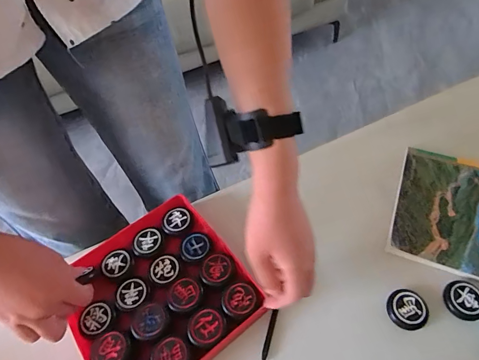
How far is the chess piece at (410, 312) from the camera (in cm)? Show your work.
Opposite edges: (386, 309), (428, 309)
Real span ~ 4.9 cm
Span in pixels = 428 - 386 = 42 px
Focal length ~ 360 px
Depth = focal length * real span / span in pixels = 360 * 4.9 / 42 = 42.0 cm
